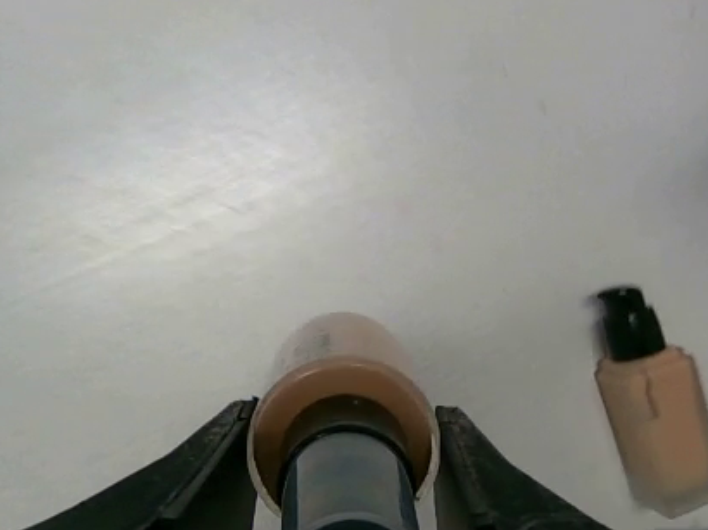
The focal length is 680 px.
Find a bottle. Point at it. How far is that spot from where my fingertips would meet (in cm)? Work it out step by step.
Where the fingertips would meet: at (347, 419), depth ~ 14.9 cm
Bottle: at (648, 378), depth ~ 28.1 cm
Ahead = object depth - fingertip depth = 28.1 - 14.9 = 13.2 cm
Right of the fingertips ~ 12.0 cm
Down from the fingertips ~ -0.2 cm
Straight-line distance = sqrt(ahead**2 + right**2 + down**2) = sqrt(13.2**2 + 12.0**2 + (-0.2)**2) = 17.8 cm
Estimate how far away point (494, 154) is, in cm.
29.4
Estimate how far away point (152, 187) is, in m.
0.277
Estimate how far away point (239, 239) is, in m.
0.283
